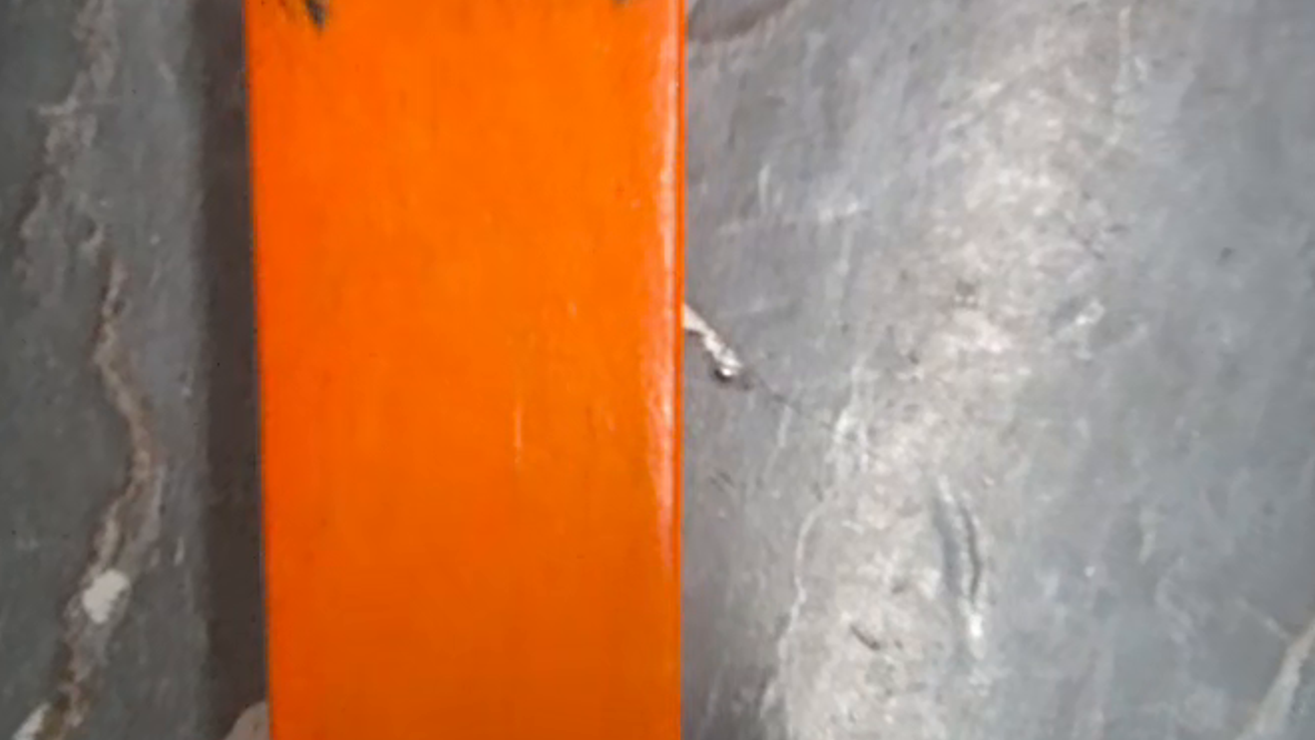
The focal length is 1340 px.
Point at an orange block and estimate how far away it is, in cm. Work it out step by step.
Location: (463, 80)
Edge pixels: (268, 605), (679, 605)
Span in pixels = 679 - 268 = 411 px
Physical span ≈ 2.7 cm
Depth = focal length * physical span / span in pixels = 1340 * 2.7 / 411 = 8.8 cm
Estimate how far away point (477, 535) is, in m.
0.089
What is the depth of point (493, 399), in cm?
8.8
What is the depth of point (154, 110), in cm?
9.9
